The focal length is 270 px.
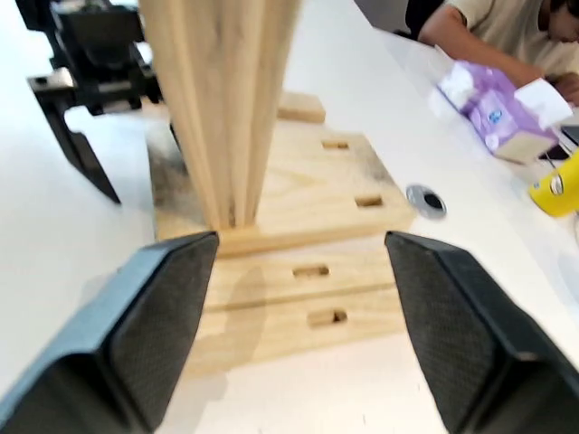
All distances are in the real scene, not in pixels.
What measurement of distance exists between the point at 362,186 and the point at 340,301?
0.384 feet

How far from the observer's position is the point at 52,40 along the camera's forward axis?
6.84 inches

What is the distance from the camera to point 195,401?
0.152 meters

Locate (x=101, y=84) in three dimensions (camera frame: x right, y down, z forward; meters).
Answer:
(-0.124, -0.094, 0.177)

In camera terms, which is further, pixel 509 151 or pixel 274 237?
pixel 509 151

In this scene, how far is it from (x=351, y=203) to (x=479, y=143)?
365 millimetres

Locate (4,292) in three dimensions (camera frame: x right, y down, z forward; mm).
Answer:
(-167, 36, 156)

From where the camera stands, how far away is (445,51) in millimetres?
721

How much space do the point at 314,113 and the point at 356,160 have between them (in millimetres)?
93

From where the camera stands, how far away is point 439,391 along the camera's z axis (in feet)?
0.224

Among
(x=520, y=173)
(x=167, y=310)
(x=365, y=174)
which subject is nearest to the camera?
(x=167, y=310)

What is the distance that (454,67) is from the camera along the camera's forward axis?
1.744ft

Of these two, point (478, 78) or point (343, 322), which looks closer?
point (343, 322)

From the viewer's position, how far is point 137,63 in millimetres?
184

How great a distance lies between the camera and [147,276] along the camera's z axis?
0.208 ft

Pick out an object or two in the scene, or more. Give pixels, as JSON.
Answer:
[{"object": "leg", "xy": [227, 90]}]

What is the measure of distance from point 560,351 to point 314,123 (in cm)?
33.0

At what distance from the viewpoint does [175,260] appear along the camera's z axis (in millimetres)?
71
